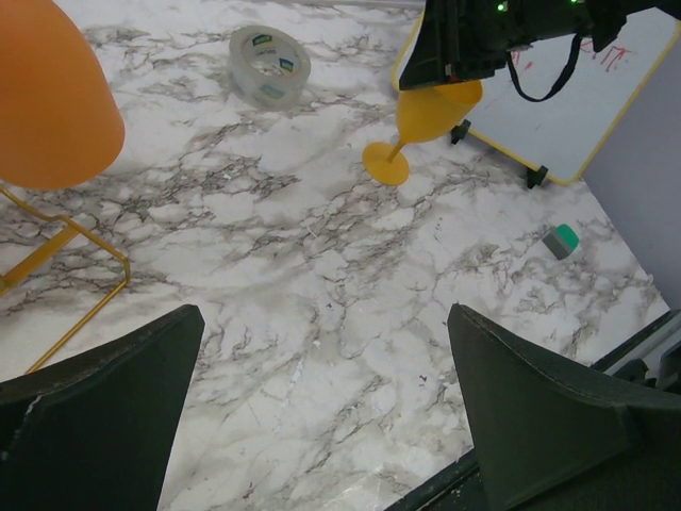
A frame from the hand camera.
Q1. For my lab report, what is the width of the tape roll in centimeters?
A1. 10.7 centimetres, roughly.

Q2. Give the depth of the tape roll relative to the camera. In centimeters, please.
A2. Looks like 59.1 centimetres.

